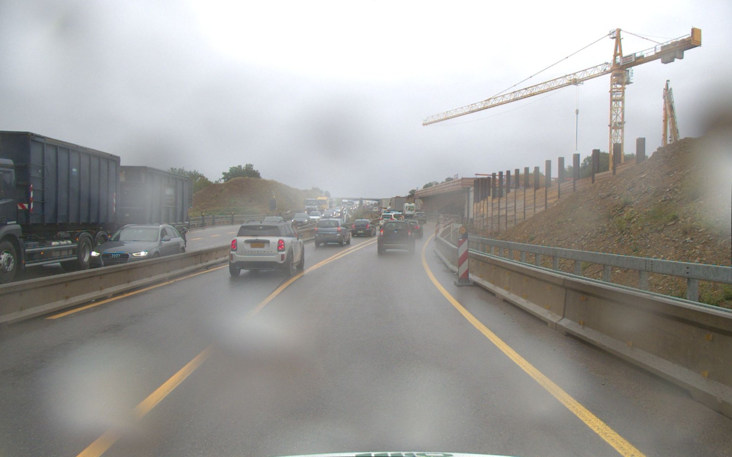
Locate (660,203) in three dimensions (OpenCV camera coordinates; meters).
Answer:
(8.76, -0.62, 18.66)

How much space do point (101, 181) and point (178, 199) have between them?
930 centimetres

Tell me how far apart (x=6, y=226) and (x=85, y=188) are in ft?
15.5

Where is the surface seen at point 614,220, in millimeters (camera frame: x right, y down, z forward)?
(8588, -155, 21829)

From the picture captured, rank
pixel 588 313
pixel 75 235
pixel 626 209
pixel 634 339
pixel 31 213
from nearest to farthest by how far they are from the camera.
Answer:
1. pixel 634 339
2. pixel 588 313
3. pixel 31 213
4. pixel 75 235
5. pixel 626 209

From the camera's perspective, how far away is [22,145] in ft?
55.8

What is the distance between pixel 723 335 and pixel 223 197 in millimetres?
13773

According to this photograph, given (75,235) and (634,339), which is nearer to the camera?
(634,339)

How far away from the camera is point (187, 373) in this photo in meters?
6.37

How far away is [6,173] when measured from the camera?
664 inches

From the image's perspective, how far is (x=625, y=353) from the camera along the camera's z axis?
7118 millimetres

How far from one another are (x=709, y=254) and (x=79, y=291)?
43.4 ft

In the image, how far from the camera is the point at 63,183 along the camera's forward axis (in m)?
17.4

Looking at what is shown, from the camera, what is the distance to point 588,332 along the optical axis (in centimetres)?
842

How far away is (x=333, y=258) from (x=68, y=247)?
11.1 meters

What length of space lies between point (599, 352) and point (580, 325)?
40.2 inches

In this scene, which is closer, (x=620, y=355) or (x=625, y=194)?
(x=620, y=355)

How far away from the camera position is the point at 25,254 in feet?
55.6

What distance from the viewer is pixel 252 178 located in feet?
56.0

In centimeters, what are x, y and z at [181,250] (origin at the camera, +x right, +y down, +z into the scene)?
(-616, 78, 1991)

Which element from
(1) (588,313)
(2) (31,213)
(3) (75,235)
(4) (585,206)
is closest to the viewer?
(1) (588,313)

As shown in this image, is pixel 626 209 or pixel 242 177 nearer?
pixel 242 177

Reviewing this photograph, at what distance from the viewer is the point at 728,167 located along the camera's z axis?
1896 cm
